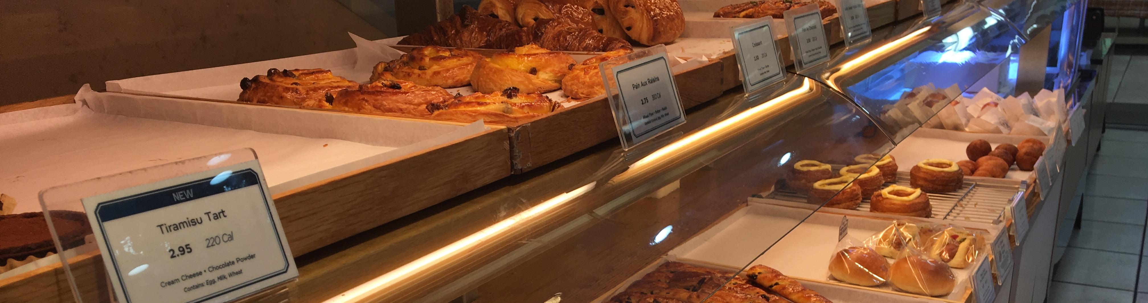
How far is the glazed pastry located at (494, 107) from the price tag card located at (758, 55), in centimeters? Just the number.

31.3

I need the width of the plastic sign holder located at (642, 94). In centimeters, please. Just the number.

7.7

